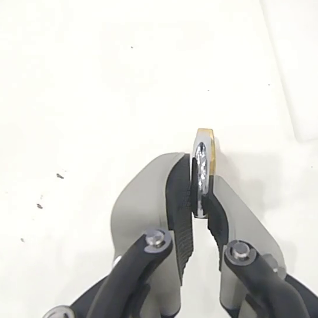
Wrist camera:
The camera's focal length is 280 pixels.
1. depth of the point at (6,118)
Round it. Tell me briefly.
About 19 cm from the camera.
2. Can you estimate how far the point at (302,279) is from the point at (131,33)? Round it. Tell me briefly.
roughly 18 cm
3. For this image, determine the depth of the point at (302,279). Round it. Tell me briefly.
16 cm.
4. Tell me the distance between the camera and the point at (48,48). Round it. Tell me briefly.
The depth is 19 cm.
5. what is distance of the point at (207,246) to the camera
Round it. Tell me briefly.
Maybe 17 cm.
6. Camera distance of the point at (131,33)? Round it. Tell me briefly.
I'd say 18 cm.
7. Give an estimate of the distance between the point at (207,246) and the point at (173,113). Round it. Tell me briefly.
It comes to 8 cm.
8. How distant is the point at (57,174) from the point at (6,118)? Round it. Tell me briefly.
Roughly 5 cm.
